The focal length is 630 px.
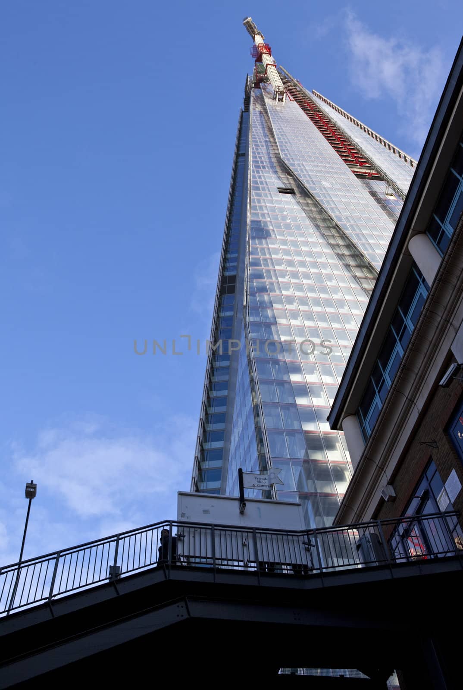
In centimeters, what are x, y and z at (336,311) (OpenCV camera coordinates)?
(987, -317, 5856)

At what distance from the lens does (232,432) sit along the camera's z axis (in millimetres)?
59750

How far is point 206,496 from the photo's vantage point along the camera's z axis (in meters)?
15.5

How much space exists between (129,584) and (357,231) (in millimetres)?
70137

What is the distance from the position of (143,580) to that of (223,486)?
49.1 m

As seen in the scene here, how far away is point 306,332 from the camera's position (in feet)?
177

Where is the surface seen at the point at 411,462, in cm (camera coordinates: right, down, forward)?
(470, 307, 1634)

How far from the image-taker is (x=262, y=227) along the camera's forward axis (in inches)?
2965

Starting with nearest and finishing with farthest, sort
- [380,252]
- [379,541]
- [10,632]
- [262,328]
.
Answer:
[10,632], [379,541], [262,328], [380,252]

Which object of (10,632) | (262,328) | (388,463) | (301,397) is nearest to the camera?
(10,632)

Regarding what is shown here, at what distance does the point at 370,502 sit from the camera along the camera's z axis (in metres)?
18.8

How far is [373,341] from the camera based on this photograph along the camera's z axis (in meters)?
19.4

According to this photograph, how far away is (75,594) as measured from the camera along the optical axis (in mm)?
11797

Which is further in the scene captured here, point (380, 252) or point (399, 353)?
point (380, 252)

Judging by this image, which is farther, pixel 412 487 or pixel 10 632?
pixel 412 487

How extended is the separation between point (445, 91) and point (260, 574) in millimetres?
12623

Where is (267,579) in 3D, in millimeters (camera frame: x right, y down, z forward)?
(694, 4581, 12211)

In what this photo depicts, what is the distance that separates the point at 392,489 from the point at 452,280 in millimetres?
6101

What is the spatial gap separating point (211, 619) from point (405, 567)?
391 centimetres

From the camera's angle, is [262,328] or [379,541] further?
[262,328]

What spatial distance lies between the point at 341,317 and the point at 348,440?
37.3 meters

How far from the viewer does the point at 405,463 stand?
1677cm

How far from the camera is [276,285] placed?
61625 millimetres
